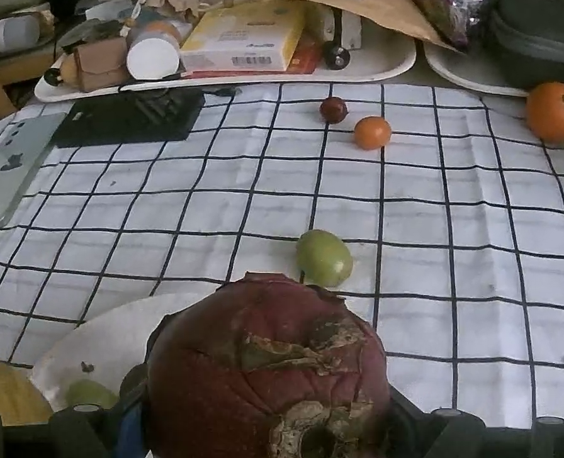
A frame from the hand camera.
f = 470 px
What is the distance between the camera and the spot at pixel 53,444? Answer: about 7.4 centimetres
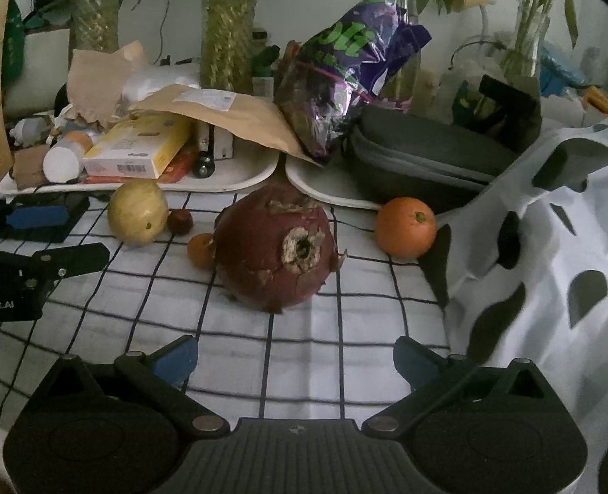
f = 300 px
What is the distance between the camera and the spot at pixel 283,249? Answer: about 15.5 centimetres
